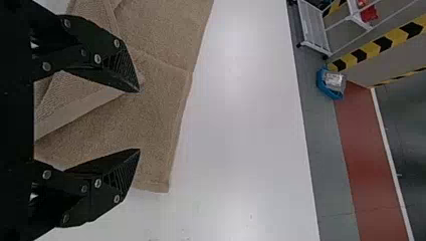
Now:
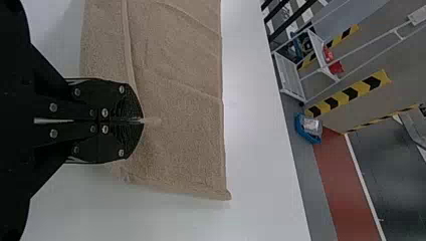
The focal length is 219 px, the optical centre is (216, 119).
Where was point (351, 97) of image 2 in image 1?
[383, 48]
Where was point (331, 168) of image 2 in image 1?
[351, 124]
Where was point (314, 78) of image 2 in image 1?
[342, 28]
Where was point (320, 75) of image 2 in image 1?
[348, 24]
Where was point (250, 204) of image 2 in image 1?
[256, 182]
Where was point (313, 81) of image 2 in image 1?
[341, 31]
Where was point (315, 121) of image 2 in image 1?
[339, 75]
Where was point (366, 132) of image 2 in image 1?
[396, 86]
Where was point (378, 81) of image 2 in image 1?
[419, 28]
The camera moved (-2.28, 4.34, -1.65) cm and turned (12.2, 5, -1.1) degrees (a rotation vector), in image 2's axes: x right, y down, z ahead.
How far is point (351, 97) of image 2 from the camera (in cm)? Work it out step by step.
In image 1: (383, 48)
Lens distortion: small
With the camera's turn undone = (383, 48) rotated by (-12.2, -5, 1.1) degrees = (349, 102)
Parallax in y = 102 - 97 = 5 px, too small to triangulate
Depth by eye ≈ 204.8 cm
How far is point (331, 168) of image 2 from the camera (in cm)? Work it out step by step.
In image 1: (351, 124)
Lens distortion: small
With the camera's turn undone = (351, 124) rotated by (-12.2, -5, 1.1) degrees = (329, 173)
Parallax in y = 173 - 168 = 5 px, too small to triangulate
Depth by eye ≈ 221.9 cm
